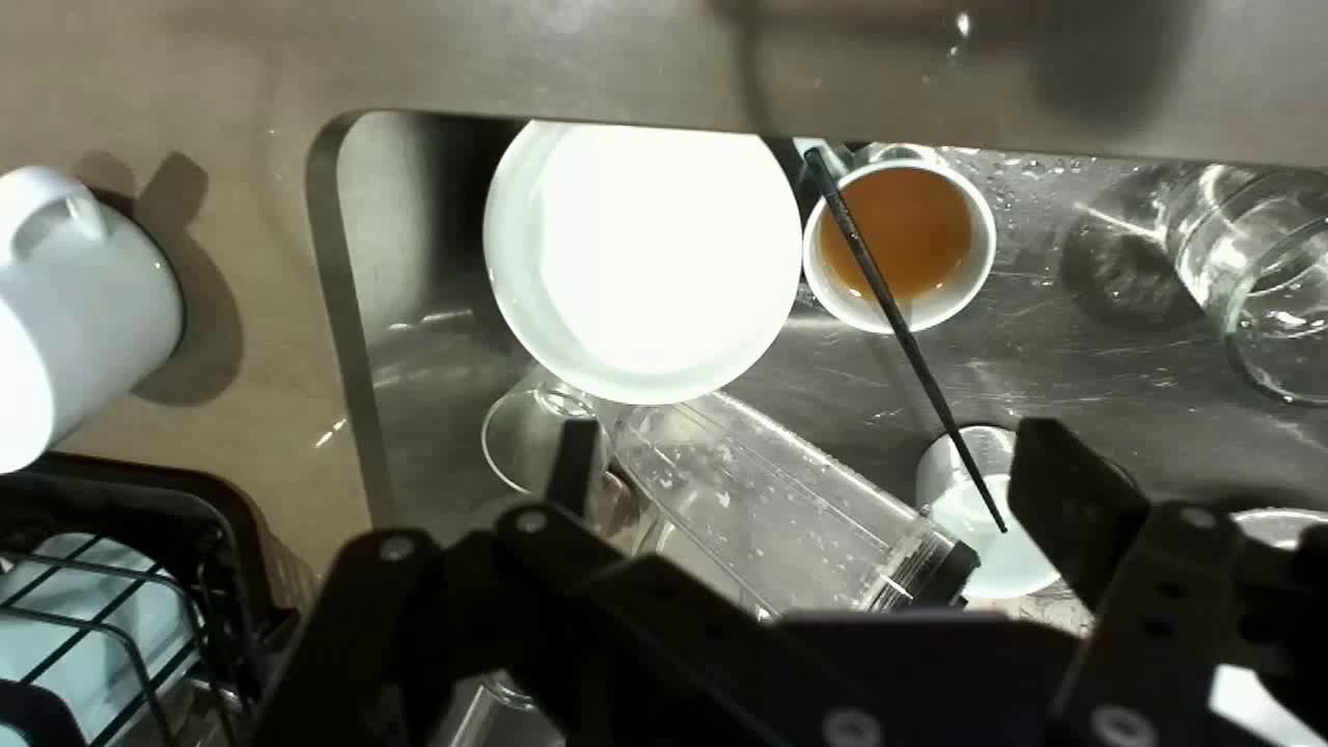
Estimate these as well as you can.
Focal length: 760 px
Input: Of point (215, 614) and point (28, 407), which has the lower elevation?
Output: point (215, 614)
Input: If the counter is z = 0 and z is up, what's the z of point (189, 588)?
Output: 27 mm
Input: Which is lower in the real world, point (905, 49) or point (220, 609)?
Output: point (905, 49)
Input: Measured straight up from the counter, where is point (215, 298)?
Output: 0 mm
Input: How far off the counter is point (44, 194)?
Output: 50 mm
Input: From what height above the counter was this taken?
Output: 244 mm
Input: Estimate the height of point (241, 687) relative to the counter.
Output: 17 mm
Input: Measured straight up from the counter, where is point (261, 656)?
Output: 16 mm
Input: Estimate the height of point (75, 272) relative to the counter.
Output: 43 mm
